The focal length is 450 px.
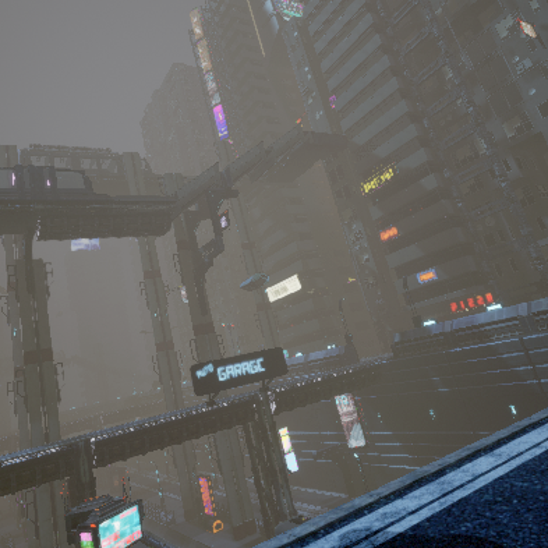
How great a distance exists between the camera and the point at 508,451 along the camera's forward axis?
6592 millimetres

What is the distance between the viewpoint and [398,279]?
52.6 m

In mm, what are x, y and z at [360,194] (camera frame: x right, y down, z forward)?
(10845, -10545, 58542)

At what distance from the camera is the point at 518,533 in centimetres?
419

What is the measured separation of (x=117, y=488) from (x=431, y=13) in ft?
253

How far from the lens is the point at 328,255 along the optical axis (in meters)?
71.7

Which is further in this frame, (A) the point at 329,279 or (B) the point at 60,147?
(A) the point at 329,279

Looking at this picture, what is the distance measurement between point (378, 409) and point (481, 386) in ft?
35.8

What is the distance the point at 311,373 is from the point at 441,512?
47217 millimetres

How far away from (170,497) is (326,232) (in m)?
44.8

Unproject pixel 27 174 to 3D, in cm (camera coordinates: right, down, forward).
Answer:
(-2145, -866, 3587)

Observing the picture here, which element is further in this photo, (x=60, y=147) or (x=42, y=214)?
(x=60, y=147)

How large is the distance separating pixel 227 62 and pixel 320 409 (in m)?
60.0

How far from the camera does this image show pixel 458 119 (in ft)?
158

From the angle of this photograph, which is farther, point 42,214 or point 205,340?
point 205,340

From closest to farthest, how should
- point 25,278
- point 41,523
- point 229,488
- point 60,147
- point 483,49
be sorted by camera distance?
point 41,523 < point 25,278 < point 229,488 < point 483,49 < point 60,147

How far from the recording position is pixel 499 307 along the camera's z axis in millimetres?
35903

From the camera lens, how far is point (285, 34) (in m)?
65.2

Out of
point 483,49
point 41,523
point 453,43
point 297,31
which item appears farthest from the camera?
point 297,31

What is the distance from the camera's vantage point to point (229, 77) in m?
75.4

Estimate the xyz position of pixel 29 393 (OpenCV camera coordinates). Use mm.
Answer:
(-19762, 9565, 34834)

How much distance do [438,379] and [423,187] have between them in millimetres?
20418

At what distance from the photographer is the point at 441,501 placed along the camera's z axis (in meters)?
5.24
